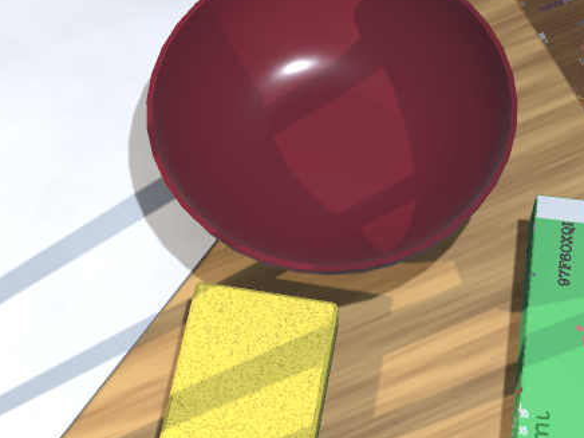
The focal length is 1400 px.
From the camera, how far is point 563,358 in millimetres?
653

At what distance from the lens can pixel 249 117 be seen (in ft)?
2.456

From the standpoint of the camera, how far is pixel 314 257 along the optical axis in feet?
2.281

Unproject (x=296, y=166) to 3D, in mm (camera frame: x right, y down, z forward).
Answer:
(2, -27, 736)

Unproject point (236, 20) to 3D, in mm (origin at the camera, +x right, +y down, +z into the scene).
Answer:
(-30, -106, 745)

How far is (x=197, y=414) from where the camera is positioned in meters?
0.659

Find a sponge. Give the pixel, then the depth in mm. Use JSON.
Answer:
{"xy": [245, 407], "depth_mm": 659}

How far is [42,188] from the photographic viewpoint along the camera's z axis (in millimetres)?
741

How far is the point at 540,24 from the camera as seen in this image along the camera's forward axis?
1899 mm

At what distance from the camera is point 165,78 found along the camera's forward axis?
0.715 m

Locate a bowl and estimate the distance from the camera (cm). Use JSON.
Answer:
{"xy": [331, 111], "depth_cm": 75.0}

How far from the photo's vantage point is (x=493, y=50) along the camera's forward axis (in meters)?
0.709
